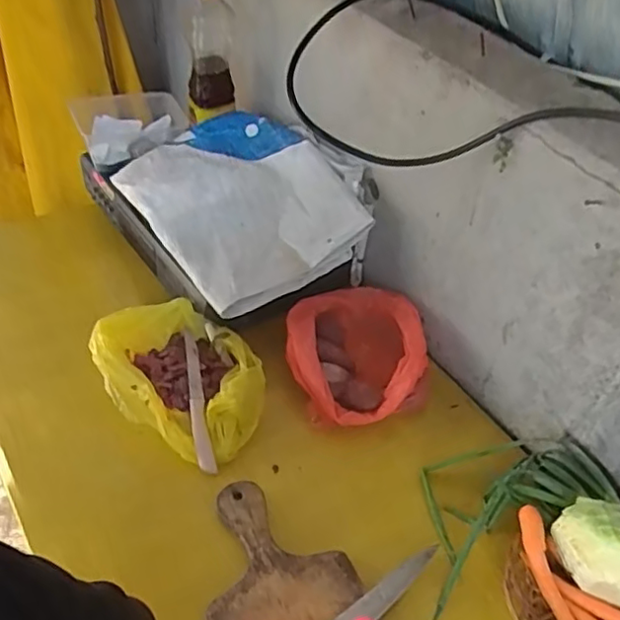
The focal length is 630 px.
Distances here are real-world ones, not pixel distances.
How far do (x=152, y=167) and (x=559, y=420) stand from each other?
717 mm

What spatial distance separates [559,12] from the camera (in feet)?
2.39

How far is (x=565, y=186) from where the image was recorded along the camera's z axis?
2.249ft

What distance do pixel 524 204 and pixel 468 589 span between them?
0.45 metres

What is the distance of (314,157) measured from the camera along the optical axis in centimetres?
100.2

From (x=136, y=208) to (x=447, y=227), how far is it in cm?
46.6

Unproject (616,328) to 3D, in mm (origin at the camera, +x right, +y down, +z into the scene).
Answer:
(329, 21, 675)

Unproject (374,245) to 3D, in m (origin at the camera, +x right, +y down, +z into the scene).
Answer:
(0.103, -0.099, 1.011)

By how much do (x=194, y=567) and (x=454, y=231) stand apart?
21.06 inches

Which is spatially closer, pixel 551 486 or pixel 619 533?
pixel 619 533

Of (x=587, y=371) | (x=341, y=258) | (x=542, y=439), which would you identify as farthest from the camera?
(x=341, y=258)

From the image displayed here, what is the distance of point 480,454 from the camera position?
799mm

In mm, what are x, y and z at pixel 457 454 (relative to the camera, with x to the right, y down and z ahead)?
(198, 195, 823)

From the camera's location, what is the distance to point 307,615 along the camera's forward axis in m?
0.64

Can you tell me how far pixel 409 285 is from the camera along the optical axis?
0.98m

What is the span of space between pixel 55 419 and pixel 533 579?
2.072 feet

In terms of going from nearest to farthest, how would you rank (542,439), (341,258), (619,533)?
1. (619,533)
2. (542,439)
3. (341,258)

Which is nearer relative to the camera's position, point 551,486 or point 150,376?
point 551,486

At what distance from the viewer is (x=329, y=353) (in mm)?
905

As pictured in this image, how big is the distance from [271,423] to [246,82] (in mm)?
582

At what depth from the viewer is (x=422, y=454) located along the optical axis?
82.6cm

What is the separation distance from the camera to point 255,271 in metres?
0.89

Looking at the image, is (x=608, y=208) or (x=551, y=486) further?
(x=551, y=486)
